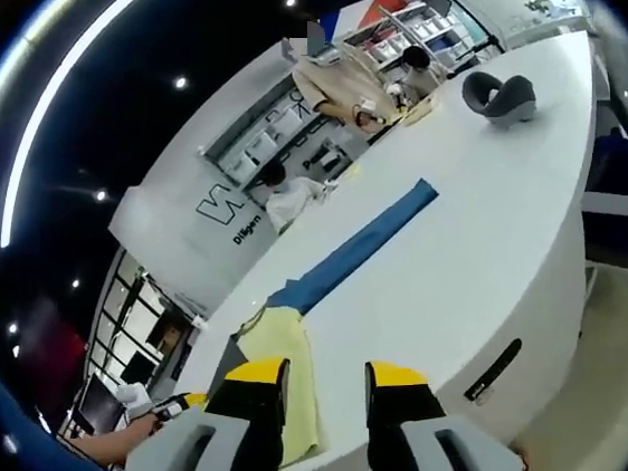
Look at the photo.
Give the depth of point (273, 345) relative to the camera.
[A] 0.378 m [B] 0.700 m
[A]
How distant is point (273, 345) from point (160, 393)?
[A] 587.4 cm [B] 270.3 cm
[B]
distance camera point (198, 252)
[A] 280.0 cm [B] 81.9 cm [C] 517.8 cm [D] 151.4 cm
[A]
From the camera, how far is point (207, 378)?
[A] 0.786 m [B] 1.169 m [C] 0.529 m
[C]
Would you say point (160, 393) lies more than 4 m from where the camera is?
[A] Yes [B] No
[B]
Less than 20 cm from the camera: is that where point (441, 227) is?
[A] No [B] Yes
[A]
